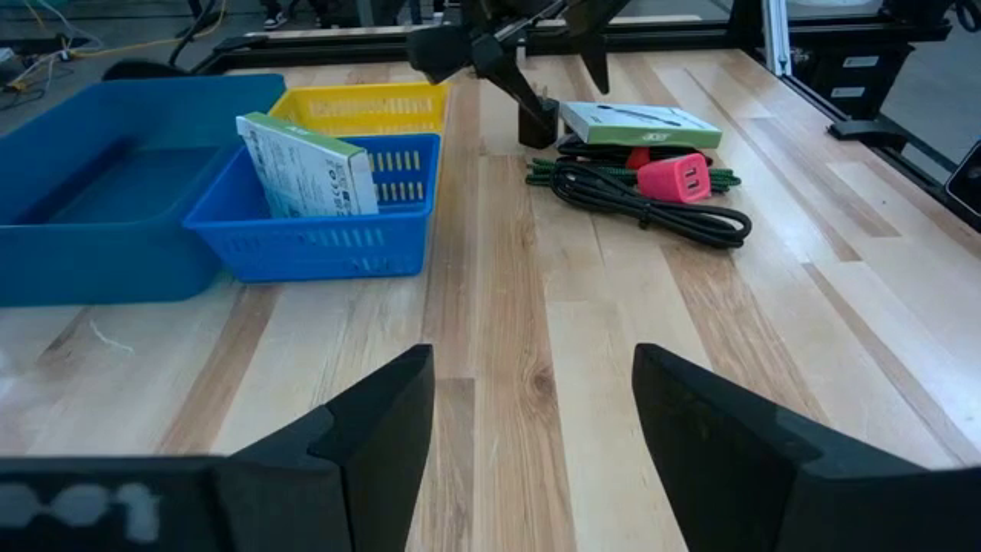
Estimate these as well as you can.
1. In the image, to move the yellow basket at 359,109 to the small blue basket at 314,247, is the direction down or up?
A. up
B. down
B. down
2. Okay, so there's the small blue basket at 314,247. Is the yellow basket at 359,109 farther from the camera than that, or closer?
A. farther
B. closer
A. farther
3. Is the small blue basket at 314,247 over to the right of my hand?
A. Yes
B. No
B. No
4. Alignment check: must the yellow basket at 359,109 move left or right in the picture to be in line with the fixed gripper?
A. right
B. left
A. right
